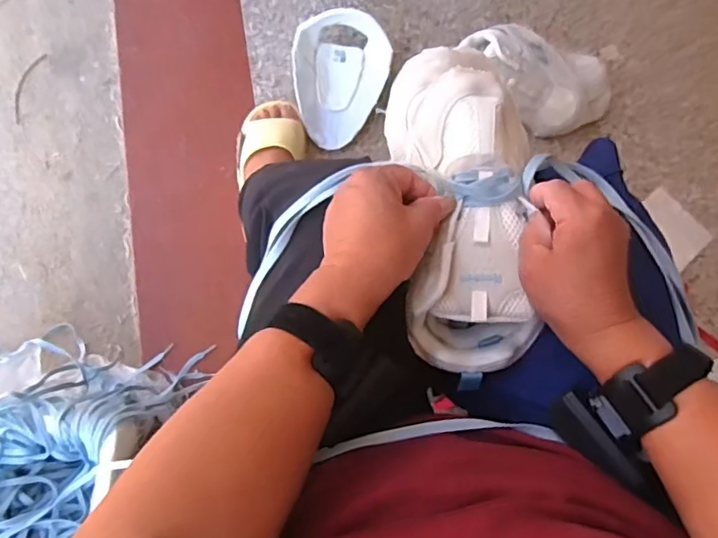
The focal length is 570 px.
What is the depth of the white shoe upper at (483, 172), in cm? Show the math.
Endpoints: (445, 46), (485, 373)
True span ≈ 25.7 cm
Span in pixels = √((485 - 445)² + (373 - 46)²) = 329 px
Distance = focal length × true span / span in pixels = 570 × 25.7 / 329 = 44.5 cm
